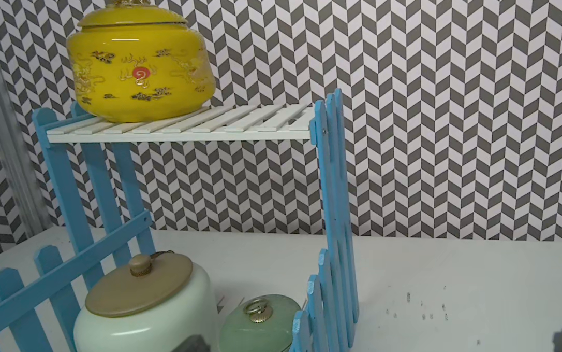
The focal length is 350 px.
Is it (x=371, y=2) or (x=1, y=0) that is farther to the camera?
(x=1, y=0)

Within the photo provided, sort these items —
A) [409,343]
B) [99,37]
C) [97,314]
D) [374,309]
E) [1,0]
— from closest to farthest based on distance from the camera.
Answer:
[99,37] → [97,314] → [409,343] → [374,309] → [1,0]

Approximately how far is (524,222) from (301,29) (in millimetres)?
511

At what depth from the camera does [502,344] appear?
408 mm

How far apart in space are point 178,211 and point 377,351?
20.08 inches

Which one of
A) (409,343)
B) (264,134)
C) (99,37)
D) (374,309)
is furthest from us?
(374,309)

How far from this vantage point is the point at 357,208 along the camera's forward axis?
664mm

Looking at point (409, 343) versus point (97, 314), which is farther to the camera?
point (409, 343)

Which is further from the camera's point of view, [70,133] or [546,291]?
[546,291]

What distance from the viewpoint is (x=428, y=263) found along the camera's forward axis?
57.0 cm

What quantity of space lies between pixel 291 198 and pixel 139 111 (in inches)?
14.72

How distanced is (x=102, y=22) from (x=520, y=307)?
23.88 inches

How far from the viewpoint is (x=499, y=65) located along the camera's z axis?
490mm

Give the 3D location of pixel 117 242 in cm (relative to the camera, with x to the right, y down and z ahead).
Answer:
(-19.4, 7.4, 49.4)

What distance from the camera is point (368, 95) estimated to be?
0.582 meters

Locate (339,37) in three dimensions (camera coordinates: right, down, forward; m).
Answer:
(0.103, -0.219, 0.566)

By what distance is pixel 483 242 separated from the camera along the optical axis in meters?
0.596

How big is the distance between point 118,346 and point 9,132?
69.9cm

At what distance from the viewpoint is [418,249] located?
60.9cm

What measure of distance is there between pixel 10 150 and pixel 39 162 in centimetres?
6.2

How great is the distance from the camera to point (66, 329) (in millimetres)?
455

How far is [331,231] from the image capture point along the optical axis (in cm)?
35.8

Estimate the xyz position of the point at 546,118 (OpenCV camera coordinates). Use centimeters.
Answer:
(43.7, -8.6, 48.9)
